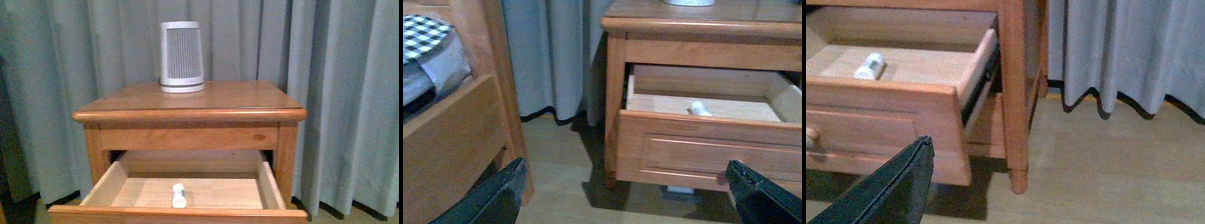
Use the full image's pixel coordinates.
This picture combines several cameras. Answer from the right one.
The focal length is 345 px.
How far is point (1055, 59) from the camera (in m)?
0.984
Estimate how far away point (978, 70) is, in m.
0.450
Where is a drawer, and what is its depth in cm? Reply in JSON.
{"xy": [870, 110], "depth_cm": 37.7}
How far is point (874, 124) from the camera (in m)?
0.385
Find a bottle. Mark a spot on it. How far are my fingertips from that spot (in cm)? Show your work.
Where the fingertips would meet: at (1070, 149), depth: about 10.0 cm
Bottle: at (870, 66), depth: about 52.0 cm
Forward = object depth - fingertip depth = 52.0 - 10.0 = 42.0 cm
Right of the fingertips: about -27.0 cm
Down from the fingertips: about -3.1 cm
Distance = sqrt(forward^2 + right^2 + down^2) = sqrt(42.0^2 + (-27.0)^2 + (-3.1)^2) = 50.0 cm
